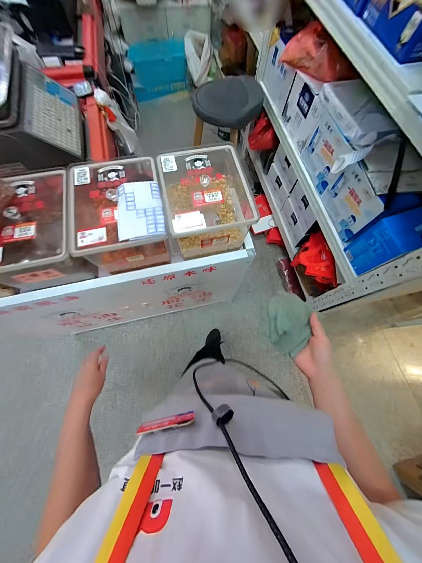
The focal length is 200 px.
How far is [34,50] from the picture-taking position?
81.7cm

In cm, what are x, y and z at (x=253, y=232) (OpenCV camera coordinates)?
(31.0, -35.0, 144.9)

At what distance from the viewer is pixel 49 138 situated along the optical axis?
600 mm

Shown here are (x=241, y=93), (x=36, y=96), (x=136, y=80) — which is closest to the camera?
(x=36, y=96)

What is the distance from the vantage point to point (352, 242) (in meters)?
0.826

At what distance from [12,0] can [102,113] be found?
567mm

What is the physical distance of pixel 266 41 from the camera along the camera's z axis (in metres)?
1.093

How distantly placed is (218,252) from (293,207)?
75.0cm

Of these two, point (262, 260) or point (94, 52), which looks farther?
point (262, 260)

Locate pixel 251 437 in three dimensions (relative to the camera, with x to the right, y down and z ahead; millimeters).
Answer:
(49, 186, 240)

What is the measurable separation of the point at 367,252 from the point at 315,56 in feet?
2.908

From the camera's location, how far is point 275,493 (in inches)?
7.31

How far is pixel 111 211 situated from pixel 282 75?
48.59 inches

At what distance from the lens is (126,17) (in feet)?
5.320

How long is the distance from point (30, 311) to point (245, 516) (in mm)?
1606

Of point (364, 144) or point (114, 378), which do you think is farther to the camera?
point (114, 378)

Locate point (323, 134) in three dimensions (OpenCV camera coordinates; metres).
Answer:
(0.486, -0.635, 0.869)

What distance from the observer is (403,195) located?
654 mm

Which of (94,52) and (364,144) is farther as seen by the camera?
(94,52)

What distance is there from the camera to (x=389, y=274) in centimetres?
68.0

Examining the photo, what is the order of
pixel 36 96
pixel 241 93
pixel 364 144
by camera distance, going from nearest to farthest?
1. pixel 36 96
2. pixel 364 144
3. pixel 241 93

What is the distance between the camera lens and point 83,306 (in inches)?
45.61

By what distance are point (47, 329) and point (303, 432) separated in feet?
5.058
